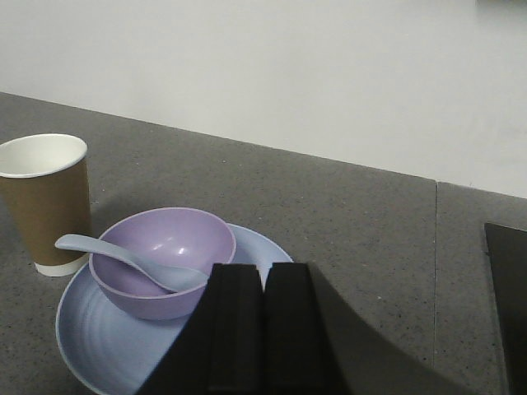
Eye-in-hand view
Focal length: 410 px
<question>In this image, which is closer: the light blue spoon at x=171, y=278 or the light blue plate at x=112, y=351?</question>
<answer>light blue plate</answer>
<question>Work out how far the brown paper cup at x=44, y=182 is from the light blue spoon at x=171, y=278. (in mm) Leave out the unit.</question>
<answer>149</answer>
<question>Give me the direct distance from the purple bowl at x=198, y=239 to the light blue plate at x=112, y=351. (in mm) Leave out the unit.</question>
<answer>139</answer>
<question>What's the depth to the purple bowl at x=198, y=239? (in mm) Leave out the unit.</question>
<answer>442</answer>
